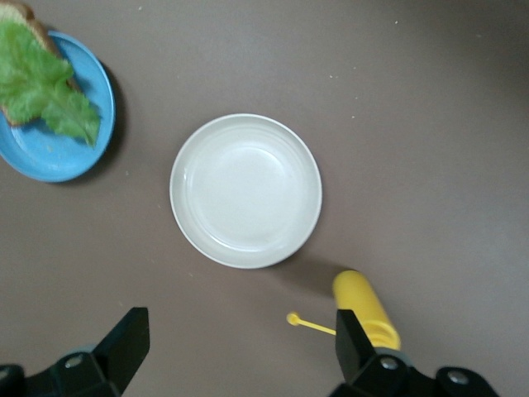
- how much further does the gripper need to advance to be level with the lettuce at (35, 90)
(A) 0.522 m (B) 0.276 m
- B
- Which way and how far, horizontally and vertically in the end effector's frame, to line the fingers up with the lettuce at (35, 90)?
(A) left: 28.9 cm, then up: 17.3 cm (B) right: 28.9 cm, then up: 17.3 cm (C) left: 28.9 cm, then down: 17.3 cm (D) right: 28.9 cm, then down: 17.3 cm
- A
